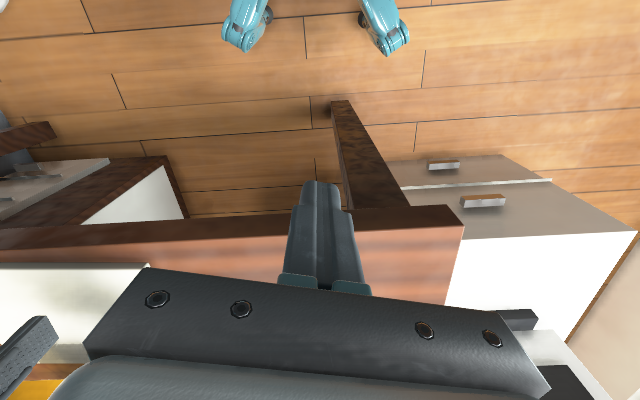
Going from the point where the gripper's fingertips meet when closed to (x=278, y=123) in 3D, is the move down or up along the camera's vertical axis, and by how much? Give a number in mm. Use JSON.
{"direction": "up", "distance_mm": 271}

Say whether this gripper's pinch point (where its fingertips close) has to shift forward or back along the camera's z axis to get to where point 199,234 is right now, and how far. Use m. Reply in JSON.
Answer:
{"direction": "forward", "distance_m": 0.063}

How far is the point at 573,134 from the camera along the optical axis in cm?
93.3

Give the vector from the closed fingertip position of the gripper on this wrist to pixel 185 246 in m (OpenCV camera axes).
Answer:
(-0.109, 0.037, 0.060)

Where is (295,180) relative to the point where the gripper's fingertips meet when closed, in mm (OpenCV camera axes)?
(-95, -78, 869)

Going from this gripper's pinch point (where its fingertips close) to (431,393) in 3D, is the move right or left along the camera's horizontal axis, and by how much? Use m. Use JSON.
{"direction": "right", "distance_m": 0.023}

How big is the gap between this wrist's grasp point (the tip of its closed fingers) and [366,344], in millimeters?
103

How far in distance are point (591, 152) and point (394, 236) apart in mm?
1235

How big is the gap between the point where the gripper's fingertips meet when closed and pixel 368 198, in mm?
148

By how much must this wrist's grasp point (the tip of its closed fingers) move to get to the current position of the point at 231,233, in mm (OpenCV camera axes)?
(-72, 26, 62)

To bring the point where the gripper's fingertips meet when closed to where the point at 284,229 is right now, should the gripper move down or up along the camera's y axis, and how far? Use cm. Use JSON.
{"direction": "down", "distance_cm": 2.3}

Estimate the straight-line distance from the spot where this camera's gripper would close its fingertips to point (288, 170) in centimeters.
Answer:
86.4

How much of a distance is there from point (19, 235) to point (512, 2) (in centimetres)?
113.9

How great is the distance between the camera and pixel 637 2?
74.4 cm

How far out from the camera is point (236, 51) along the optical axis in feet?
2.636

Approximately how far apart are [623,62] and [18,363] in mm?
1445

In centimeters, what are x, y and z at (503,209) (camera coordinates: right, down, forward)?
(46.4, 2.4, 65.5)

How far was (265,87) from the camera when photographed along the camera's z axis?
33.65 inches

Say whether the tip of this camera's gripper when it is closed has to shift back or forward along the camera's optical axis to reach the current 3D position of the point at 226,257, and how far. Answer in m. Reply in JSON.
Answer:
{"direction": "forward", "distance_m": 0.066}

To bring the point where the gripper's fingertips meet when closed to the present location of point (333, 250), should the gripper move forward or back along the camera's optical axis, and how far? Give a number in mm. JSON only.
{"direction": "back", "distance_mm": 58}
